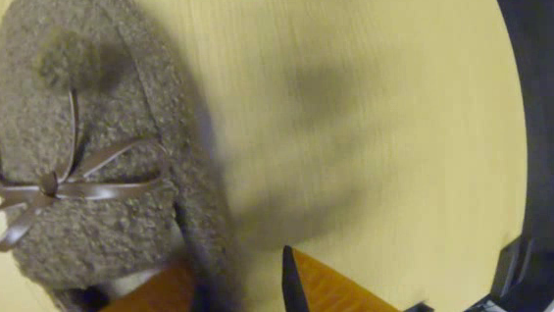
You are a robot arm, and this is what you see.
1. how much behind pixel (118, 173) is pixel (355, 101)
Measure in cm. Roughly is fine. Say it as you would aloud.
eleven centimetres
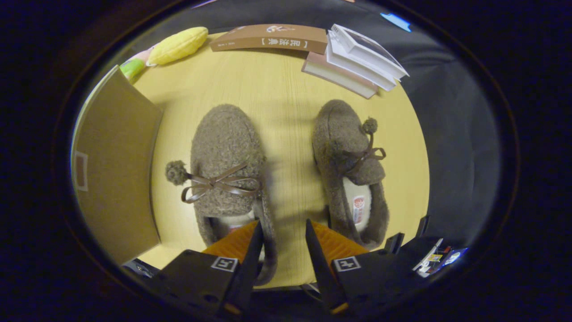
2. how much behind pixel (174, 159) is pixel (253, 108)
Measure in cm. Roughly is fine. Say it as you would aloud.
four centimetres
